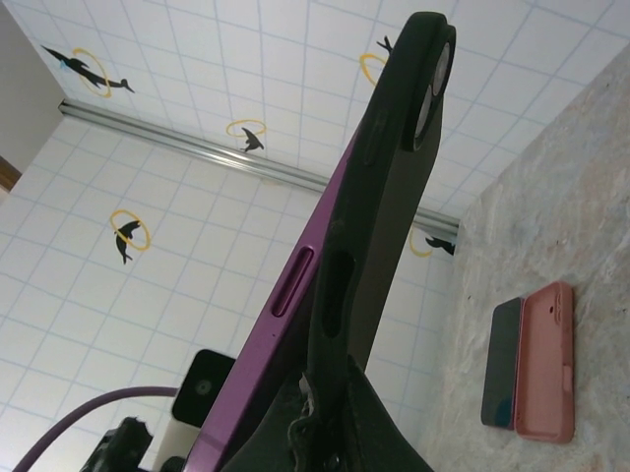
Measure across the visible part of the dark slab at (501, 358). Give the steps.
True size: about 14.4 cm
Opposite edges: (496, 426), (506, 302)
Size in the image = sqrt((506 - 496)^2 + (426 - 302)^2) = 124 px
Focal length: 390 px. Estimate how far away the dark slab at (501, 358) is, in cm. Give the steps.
Distance from the camera = focal length * true size / size in the image = 390 * 14.4 / 124 = 45.3 cm
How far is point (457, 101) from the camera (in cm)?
57.7
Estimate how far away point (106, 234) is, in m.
0.80
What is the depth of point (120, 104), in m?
0.85
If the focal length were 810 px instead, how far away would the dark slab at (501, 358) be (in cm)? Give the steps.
Distance from the camera = focal length * true size / size in the image = 810 * 14.4 / 124 = 94.1 cm
